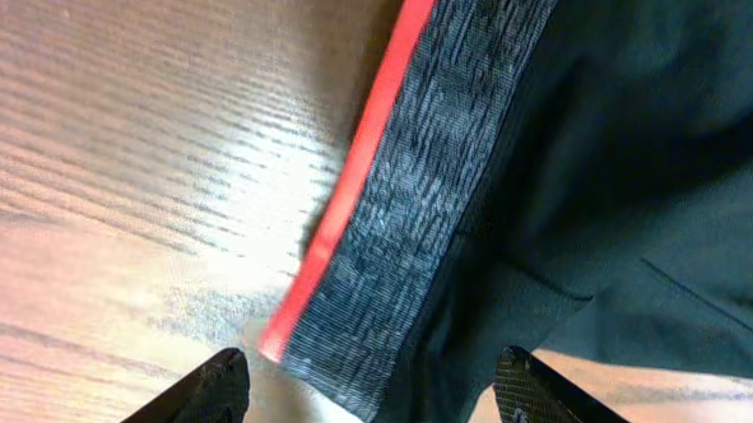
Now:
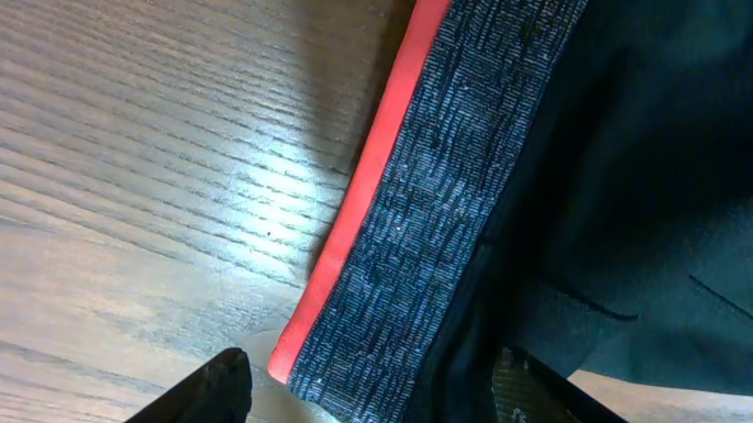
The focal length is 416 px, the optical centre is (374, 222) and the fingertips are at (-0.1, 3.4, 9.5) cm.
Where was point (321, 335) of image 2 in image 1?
[310, 319]
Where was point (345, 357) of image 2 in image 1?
[332, 338]
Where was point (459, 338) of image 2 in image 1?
[435, 320]
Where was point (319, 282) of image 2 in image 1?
[309, 271]
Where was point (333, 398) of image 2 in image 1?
[320, 376]
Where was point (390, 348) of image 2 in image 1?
[373, 331]
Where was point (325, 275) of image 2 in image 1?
[315, 265]
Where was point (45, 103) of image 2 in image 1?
[66, 110]
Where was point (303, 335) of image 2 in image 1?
[294, 319]
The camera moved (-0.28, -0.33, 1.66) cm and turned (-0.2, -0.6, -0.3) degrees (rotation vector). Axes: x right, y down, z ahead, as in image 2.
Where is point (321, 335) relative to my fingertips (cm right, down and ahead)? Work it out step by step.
In image 1: (310, 319)
Lens distortion: small
With the camera's turn undone = (310, 319) rotated by (0.2, 0.6, 0.3) degrees = (314, 317)
Parallax in y = 317 − 335 = -18 px
Pixels from centre = 317 − 222 = 95 px
Depth = (focal length × move down − pixels from centre × move ahead) ÷ parallax = (416 × (-0.33) − 95 × 1.66) ÷ (-18) = (-137.28 − 157.7) ÷ (-18) = -294.98 ÷ (-18) = 16.4 cm
Right of the camera = (x − centre x) × depth ÷ focal length = (321 − 374) × 16.4 ÷ 416 = -2.1 cm
Down from the camera = (y − centre y) × depth ÷ focal length = (335 − 222) × 16.4 ÷ 416 = 4.5 cm
From the fingertips = (right, down, depth) − fingertips = (-2.1, 4.5, 16.4) − (-0.1, 3.4, 9.5) = (-2.0, 1.1, 6.9) cm
Is that point where the fingertips would close? no
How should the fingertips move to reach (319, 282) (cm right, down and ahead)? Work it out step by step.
In image 1: (309, 271)
Lens distortion: small
With the camera's turn undone = (309, 271) rotated by (0.2, 0.6, 0.3) degrees = (313, 269)
Parallax in y = 269 − 282 = -13 px
Pixels from centre = 269 − 222 = 47 px
Depth = (focal length × move down − pixels from centre × move ahead) ÷ parallax = (416 × (-0.33) − 47 × 1.66) ÷ (-13) = (-137.28 − 78.02) ÷ (-13) = -215.3 ÷ (-13) = 16.6 cm
Right of the camera = (x − centre x) × depth ÷ focal length = (319 − 374) × 16.6 ÷ 416 = -2.2 cm
Down from the camera = (y − centre y) × depth ÷ focal length = (282 − 222) × 16.6 ÷ 416 = 2.4 cm
From the fingertips = (right, down, depth) − fingertips = (-2.2, 2.4, 16.6) − (-0.1, 3.4, 9.5) = (-2.1, -1.0, 7.1) cm
Is that point where the fingertips would close? no
